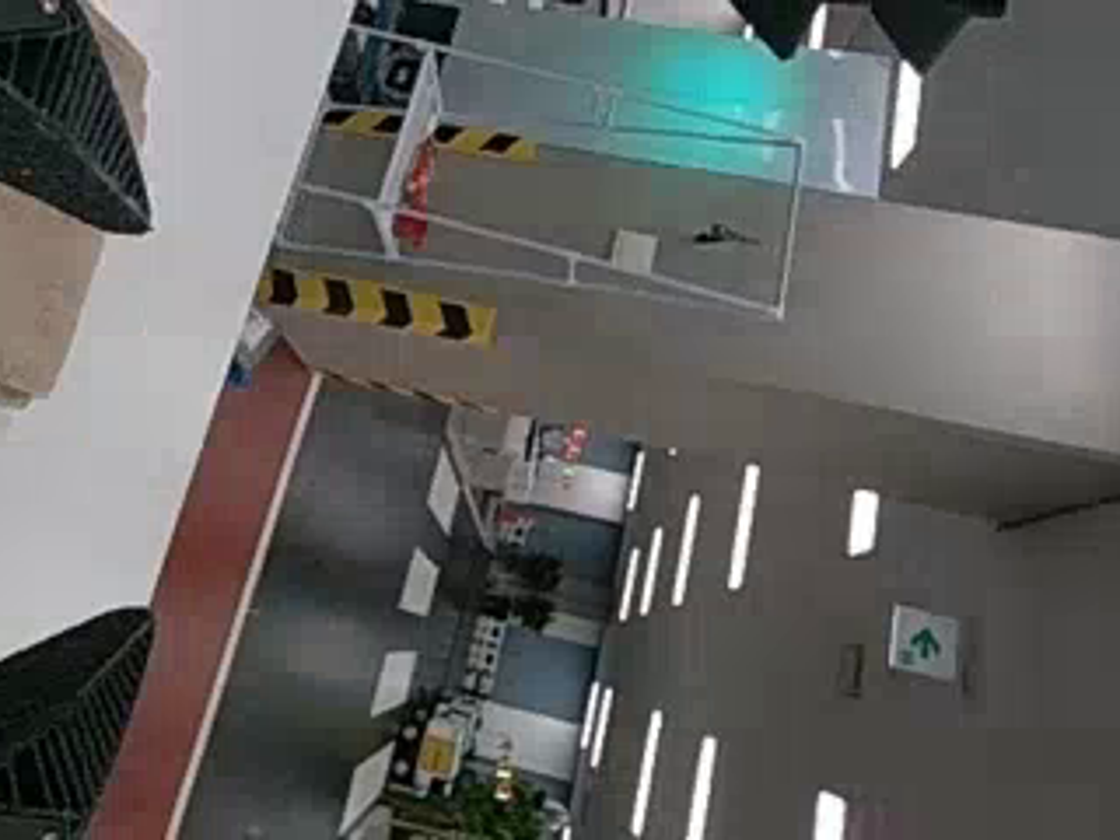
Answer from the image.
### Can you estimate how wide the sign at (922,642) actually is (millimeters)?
About 237 mm.

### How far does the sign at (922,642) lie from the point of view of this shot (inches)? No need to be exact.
About 110 in.

